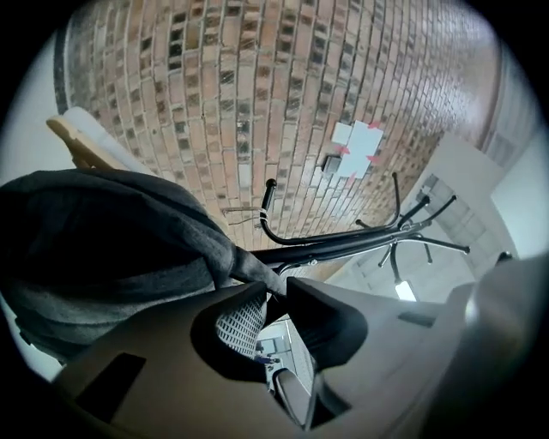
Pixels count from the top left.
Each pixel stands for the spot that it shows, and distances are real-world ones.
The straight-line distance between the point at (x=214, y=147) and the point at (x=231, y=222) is 17 inches.
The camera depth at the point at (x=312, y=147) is 19 inches.
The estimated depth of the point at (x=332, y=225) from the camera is 37 inches.
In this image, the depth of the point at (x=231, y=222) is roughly 29 inches.
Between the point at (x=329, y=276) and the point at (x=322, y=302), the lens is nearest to the point at (x=322, y=302).
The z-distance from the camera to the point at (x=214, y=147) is 17 inches.
